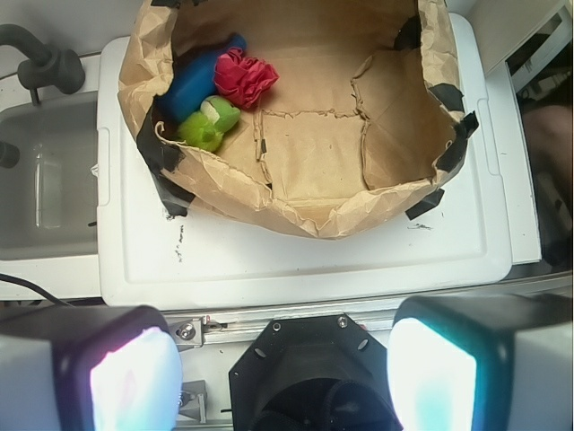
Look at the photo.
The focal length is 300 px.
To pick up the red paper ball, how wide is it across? 4.9 cm
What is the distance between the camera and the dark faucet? 28.0 cm
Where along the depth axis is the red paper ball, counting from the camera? 26.4 cm
